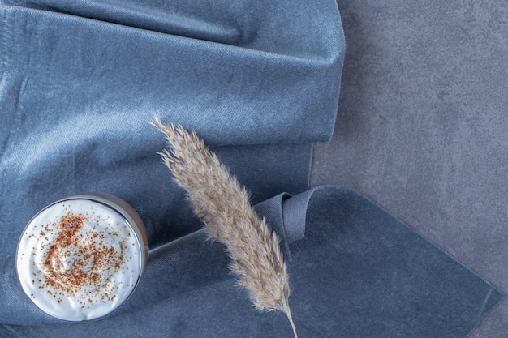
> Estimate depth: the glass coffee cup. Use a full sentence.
The camera is separated from the glass coffee cup by 442 mm.
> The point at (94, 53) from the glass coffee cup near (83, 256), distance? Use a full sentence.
The 3D distance between the point at (94, 53) and the glass coffee cup near (83, 256) comes to 135 mm.
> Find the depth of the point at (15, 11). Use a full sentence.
Judging by eye, the point at (15, 11) is 473 mm from the camera.
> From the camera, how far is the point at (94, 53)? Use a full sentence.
The image puts the point at (94, 53) at a depth of 482 mm.
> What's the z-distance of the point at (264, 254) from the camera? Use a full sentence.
The camera depth at the point at (264, 254) is 473 mm.
